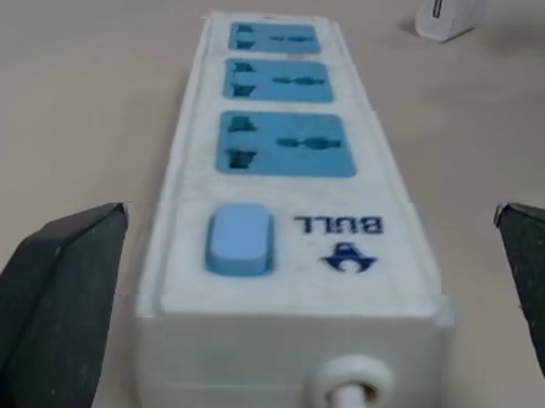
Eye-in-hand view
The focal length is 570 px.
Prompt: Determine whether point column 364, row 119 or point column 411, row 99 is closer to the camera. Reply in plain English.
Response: That's point column 364, row 119.

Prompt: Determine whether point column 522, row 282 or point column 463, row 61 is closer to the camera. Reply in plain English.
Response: That's point column 522, row 282.

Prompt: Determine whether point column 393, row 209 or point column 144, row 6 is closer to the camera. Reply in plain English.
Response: That's point column 393, row 209.

